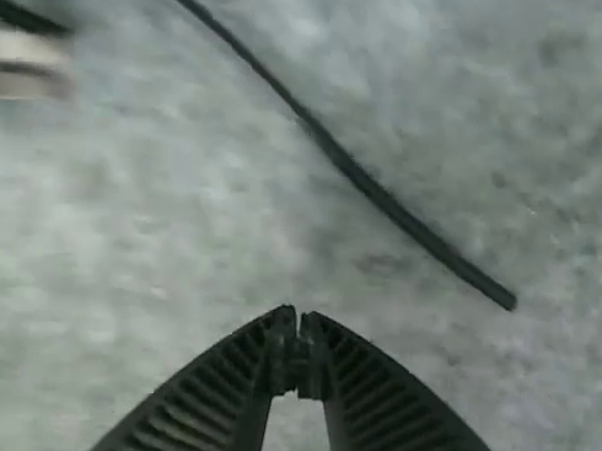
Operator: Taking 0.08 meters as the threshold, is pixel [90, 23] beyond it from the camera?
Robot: yep
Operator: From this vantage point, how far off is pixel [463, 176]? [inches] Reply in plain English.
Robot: The estimated depth of pixel [463, 176] from the camera is 5.5 inches.
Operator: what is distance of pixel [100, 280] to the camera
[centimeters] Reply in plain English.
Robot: The range from the camera to pixel [100, 280] is 15.1 centimeters.
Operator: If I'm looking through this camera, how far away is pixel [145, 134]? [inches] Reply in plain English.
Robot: In this image, the depth of pixel [145, 134] is roughly 5.6 inches.
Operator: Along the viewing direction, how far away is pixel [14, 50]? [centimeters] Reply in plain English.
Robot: In camera coordinates, pixel [14, 50] has a depth of 13.1 centimeters.
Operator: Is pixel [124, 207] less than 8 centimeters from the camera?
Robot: nope
